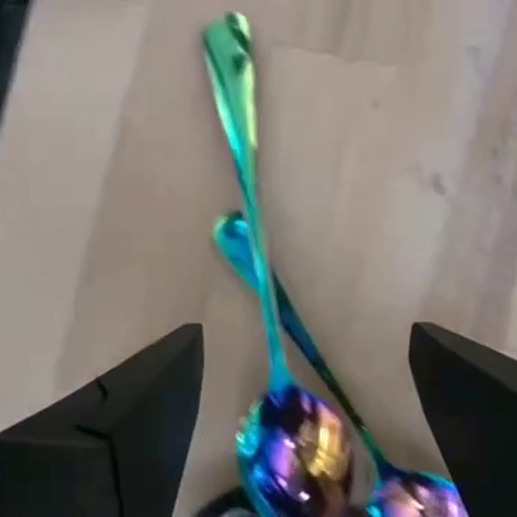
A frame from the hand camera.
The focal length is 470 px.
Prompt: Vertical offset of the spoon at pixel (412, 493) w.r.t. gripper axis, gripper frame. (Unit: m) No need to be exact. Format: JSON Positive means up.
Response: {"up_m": -0.06}

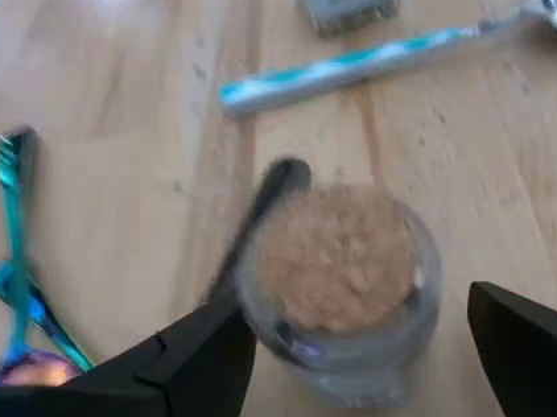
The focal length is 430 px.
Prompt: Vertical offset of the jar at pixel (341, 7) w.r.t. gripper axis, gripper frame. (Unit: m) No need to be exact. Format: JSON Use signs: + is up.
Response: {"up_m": 0.08}

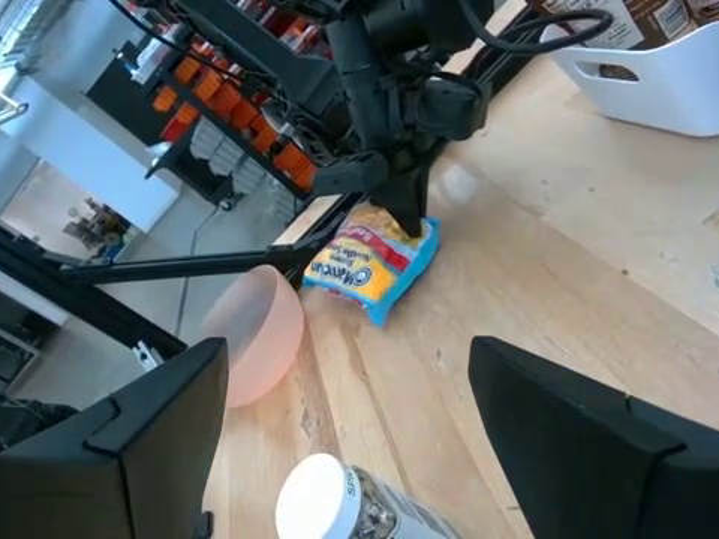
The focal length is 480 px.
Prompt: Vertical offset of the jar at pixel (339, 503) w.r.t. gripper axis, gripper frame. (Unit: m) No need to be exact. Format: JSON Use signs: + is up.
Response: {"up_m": -0.11}

